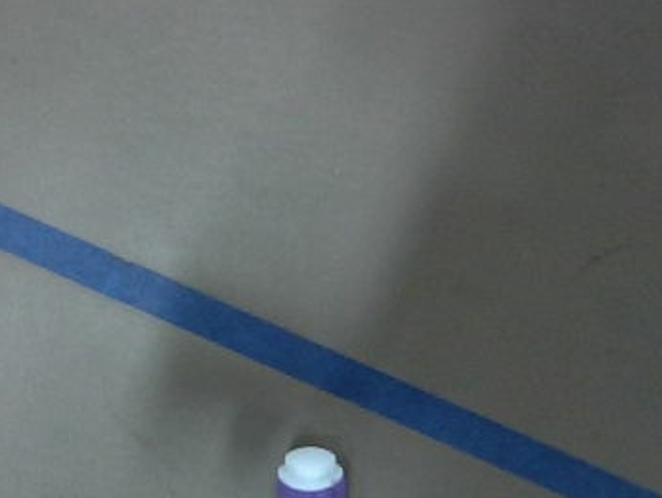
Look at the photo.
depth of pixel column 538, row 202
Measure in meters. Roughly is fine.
That's 0.20 m.

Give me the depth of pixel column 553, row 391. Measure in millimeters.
Estimated at 207 mm.

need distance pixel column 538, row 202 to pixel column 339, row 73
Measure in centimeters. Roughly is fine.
Approximately 5 cm.

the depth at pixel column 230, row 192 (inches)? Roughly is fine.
Depth: 8 in.

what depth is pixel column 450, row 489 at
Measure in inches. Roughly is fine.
About 8 in.

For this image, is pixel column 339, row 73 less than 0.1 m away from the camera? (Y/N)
N

